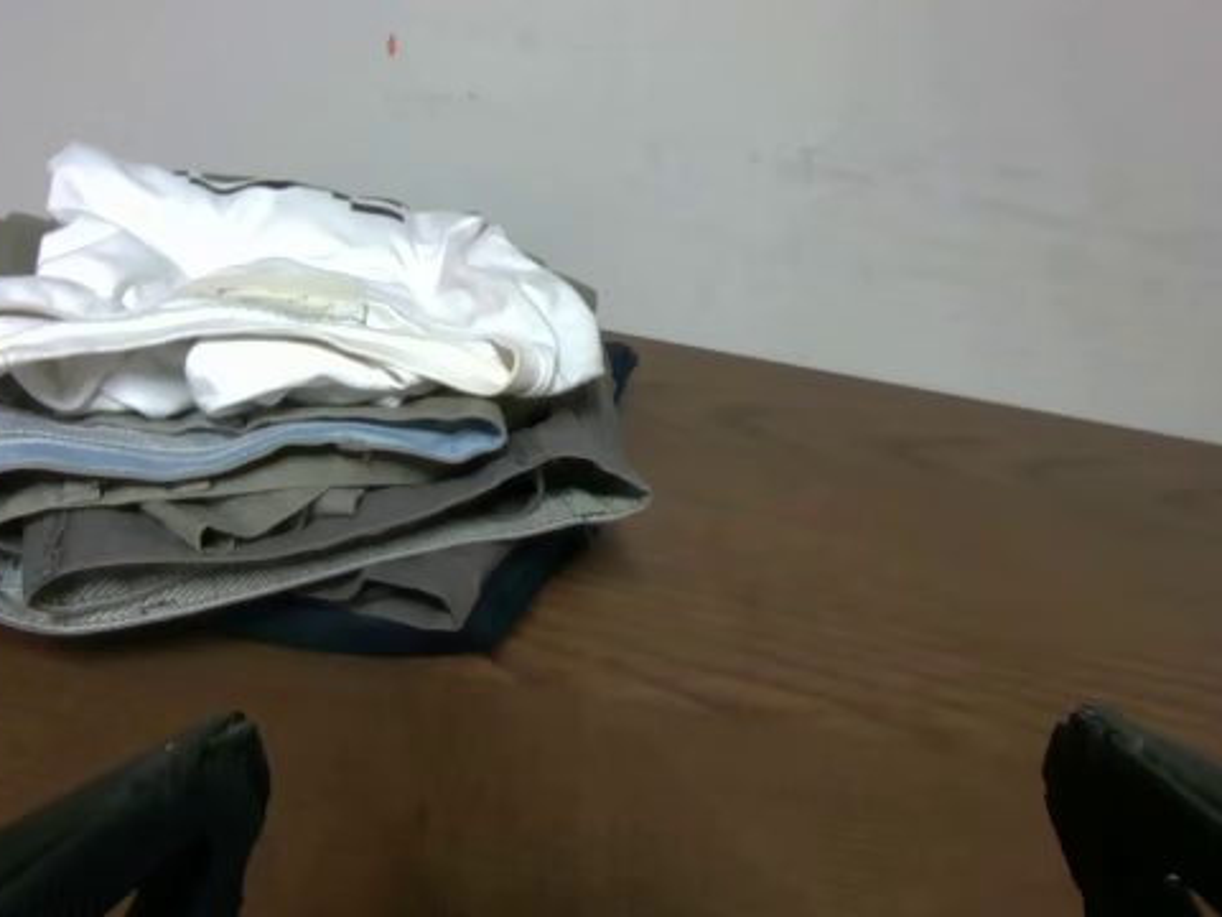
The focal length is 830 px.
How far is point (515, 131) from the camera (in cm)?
55.0
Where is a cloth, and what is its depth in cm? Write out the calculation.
Location: (222, 296)
Edges: (37, 274), (598, 358)
Apparent size = sqrt((598 - 37)^2 + (358 - 274)^2) = 567 px
Actual size: about 21.7 cm
Distance = focal length * actual size / apparent size = 830 * 21.7 / 567 = 31.8 cm
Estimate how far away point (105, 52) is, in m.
0.532
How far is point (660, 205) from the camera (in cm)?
57.2
